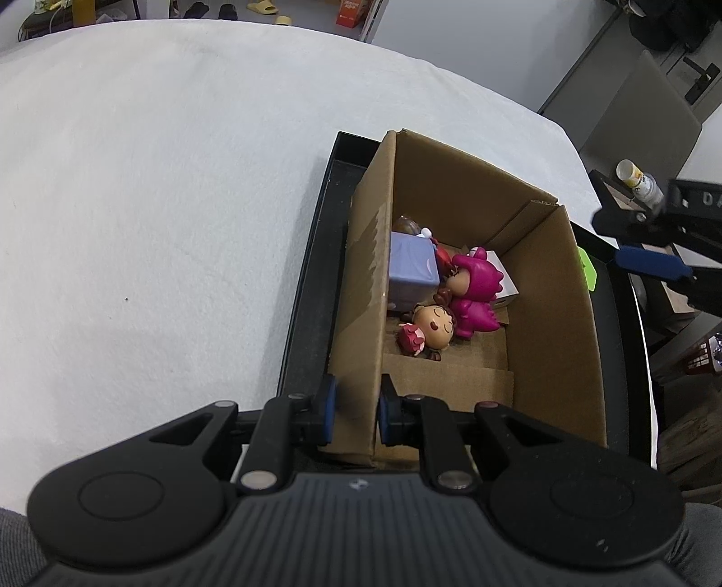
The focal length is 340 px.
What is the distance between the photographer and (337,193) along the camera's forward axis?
27.4cm

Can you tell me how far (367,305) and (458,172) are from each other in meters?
0.124

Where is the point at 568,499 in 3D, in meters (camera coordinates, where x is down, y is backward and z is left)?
(0.038, -0.047, -0.041)

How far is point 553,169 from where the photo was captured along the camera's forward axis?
43.6 centimetres

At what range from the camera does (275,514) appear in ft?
0.165

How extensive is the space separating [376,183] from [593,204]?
46.3 cm

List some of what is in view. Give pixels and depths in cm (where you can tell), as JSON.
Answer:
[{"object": "black tray", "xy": [312, 294], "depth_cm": 22.7}, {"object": "white box", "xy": [506, 280]}, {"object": "white cloth", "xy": [158, 203], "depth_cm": 22.5}, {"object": "purple cube", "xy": [413, 267], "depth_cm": 19.8}, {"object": "cardboard box", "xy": [555, 307], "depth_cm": 20.7}]

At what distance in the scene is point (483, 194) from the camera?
8.70 inches

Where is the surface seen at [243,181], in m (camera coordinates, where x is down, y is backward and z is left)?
(-0.100, -0.256, 0.094)

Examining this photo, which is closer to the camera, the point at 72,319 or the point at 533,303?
the point at 72,319

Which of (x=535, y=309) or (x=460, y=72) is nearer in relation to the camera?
(x=535, y=309)

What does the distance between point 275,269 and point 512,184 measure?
0.581ft

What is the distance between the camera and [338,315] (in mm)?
194

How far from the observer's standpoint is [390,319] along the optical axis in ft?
0.761

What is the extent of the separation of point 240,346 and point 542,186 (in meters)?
0.429

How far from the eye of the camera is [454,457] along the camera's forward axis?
0.067 meters

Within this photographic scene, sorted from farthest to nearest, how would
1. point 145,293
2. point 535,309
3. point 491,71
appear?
point 491,71 > point 535,309 > point 145,293

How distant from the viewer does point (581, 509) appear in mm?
44
